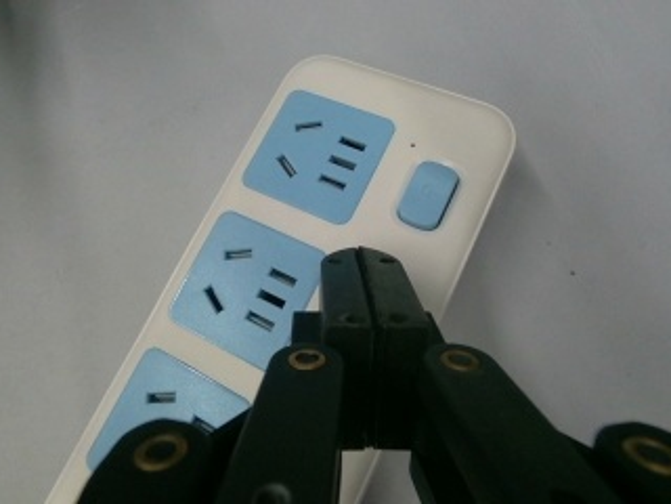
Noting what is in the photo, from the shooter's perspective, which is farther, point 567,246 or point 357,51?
point 357,51

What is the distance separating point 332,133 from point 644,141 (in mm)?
100

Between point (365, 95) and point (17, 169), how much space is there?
14.7 cm

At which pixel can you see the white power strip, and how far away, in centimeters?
(286,261), 12.0 centimeters

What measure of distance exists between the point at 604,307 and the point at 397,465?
0.245ft

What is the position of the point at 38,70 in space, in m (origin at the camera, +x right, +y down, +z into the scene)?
(-0.131, -0.080, 0.192)

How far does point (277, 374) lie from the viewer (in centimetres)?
6.5

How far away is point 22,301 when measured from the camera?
0.16m

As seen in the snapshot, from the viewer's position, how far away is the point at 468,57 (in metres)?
0.17

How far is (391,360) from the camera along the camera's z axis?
0.238 ft

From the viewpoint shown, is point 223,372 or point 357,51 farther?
point 357,51

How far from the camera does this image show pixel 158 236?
0.16 m

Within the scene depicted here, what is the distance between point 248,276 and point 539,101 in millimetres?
114

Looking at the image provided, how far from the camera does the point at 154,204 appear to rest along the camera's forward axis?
16.5cm

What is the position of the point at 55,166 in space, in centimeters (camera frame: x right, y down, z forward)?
(-11.2, -3.4, 17.6)

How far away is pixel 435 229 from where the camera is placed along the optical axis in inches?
4.65

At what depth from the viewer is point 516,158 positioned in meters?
0.15

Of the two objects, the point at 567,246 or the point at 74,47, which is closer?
the point at 567,246
